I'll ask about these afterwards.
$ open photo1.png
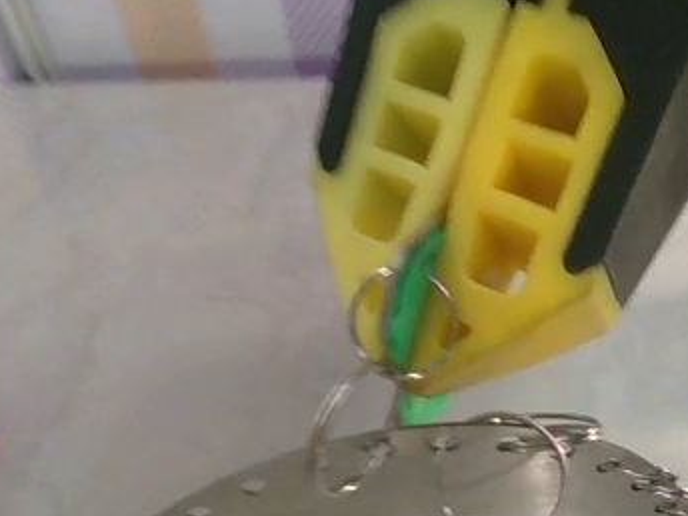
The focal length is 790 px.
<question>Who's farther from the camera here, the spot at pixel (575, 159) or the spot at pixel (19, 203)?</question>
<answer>The spot at pixel (19, 203)</answer>
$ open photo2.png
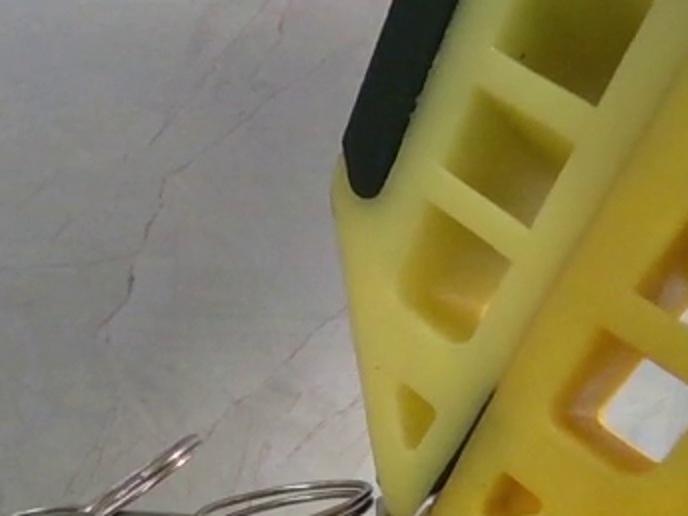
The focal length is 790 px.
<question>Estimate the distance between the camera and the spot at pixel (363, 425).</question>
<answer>0.243 m</answer>
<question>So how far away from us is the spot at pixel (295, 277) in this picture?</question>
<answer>0.273 m</answer>
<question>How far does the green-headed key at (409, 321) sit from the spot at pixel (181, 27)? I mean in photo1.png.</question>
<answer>0.730 m</answer>
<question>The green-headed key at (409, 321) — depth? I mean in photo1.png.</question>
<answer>0.125 m</answer>
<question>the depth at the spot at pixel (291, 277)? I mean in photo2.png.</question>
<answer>0.273 m</answer>
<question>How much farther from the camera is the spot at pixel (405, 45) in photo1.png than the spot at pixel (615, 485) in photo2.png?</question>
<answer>0.063 m</answer>
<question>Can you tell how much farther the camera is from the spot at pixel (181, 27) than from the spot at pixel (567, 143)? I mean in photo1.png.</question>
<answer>0.684 m</answer>
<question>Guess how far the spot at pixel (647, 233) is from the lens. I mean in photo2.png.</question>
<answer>0.058 m</answer>
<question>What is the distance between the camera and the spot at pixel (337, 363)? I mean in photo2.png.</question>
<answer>0.255 m</answer>
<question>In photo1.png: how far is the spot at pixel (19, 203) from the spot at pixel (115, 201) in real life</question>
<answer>0.080 m</answer>
